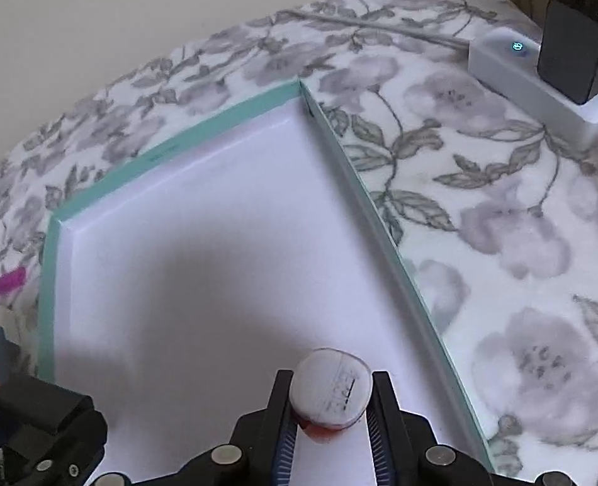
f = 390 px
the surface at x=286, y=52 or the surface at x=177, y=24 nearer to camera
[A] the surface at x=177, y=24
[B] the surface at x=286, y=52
B
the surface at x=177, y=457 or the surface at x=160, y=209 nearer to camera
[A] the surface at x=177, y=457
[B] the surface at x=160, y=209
A
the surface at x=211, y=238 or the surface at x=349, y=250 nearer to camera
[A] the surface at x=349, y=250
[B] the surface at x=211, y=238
A
